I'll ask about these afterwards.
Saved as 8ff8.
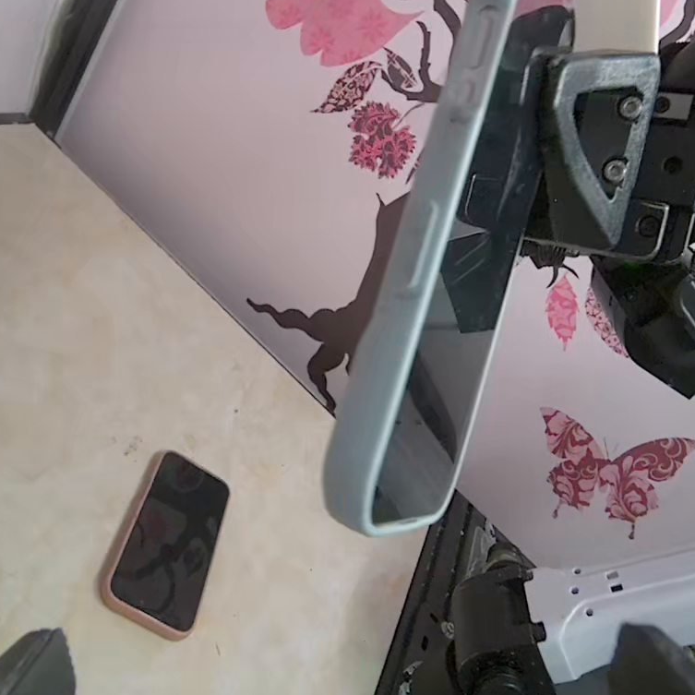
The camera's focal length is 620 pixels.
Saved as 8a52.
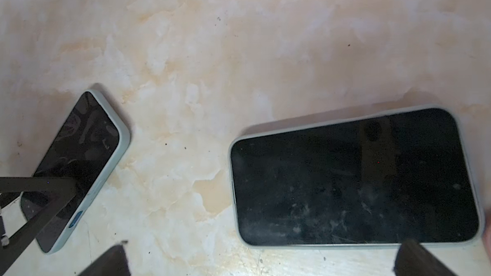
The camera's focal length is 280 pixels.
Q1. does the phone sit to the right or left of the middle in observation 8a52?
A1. right

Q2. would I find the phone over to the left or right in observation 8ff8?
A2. left

